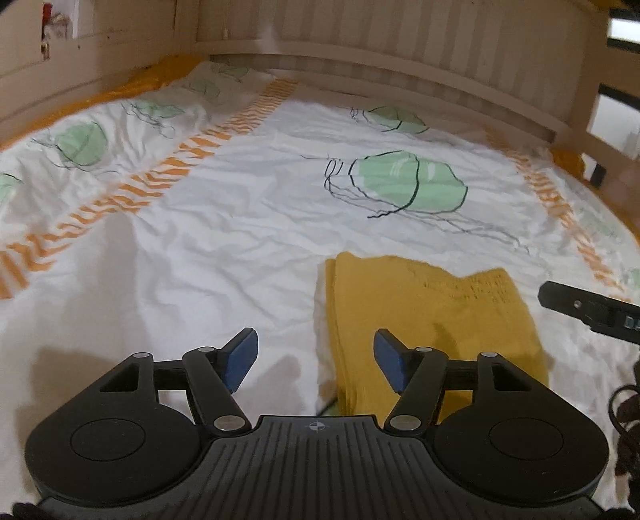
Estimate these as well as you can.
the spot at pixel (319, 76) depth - 107.0cm.
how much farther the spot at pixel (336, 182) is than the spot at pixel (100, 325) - 31.3cm.
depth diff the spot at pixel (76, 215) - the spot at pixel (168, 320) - 6.9cm.
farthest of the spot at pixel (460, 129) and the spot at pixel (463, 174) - The spot at pixel (460, 129).
